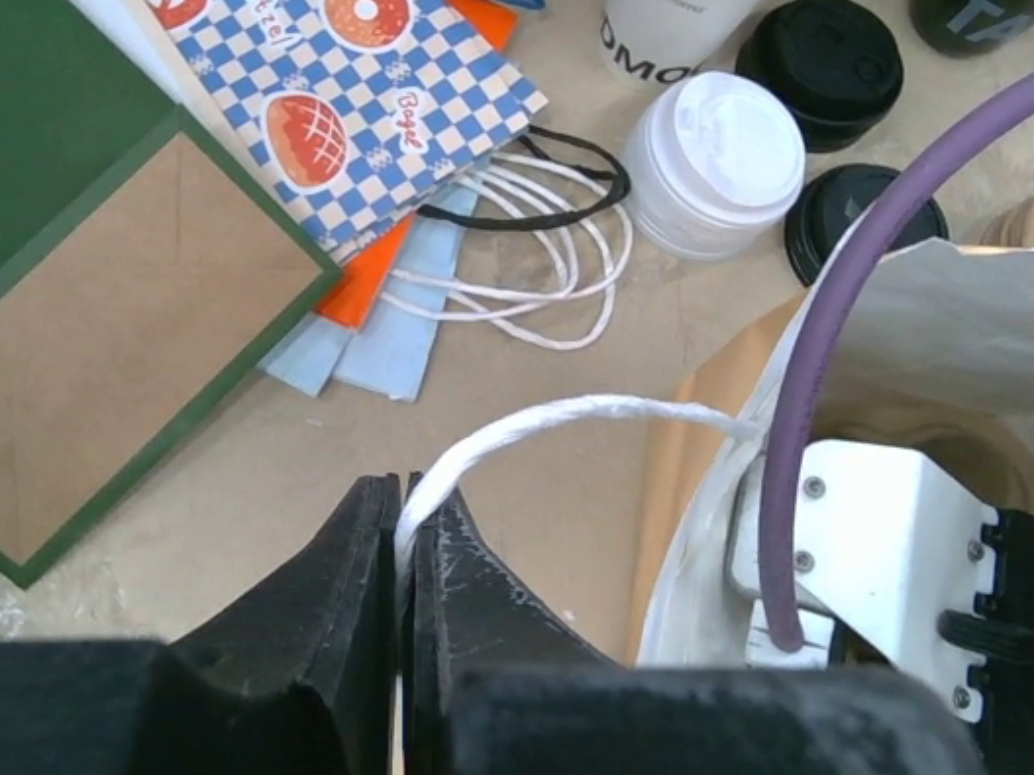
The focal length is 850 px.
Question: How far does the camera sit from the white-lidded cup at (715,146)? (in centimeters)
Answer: 43.0 cm.

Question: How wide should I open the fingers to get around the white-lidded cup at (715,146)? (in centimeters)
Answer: 9.6 cm.

